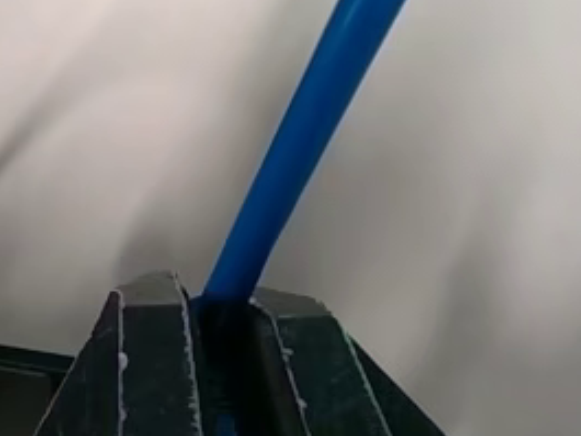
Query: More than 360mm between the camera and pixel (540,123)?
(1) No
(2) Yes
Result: 1
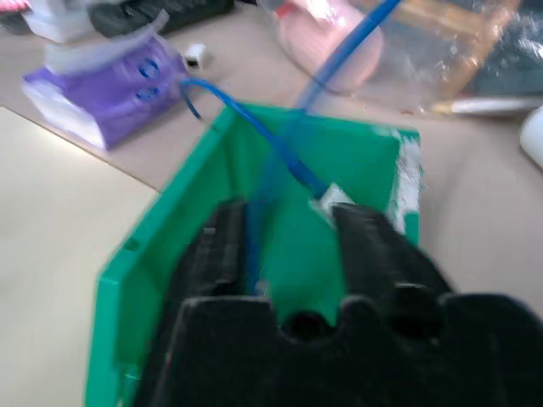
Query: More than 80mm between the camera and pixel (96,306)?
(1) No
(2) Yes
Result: 2
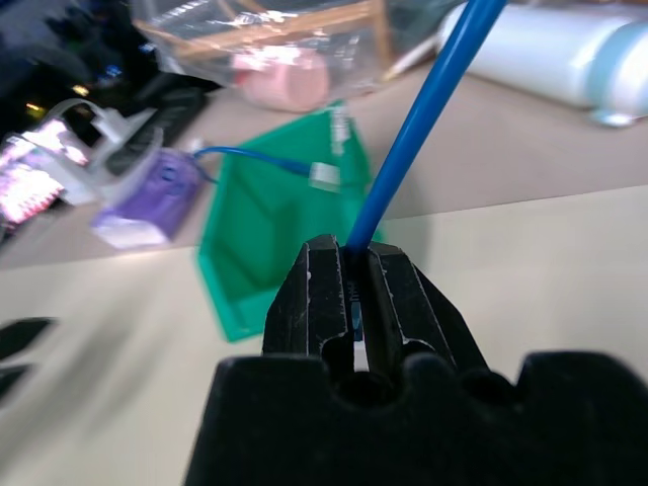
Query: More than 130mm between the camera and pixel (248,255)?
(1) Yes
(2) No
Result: 1
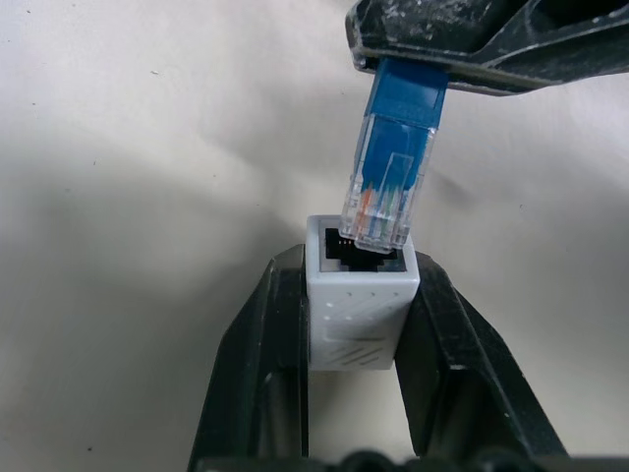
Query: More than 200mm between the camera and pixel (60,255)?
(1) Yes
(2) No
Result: 2
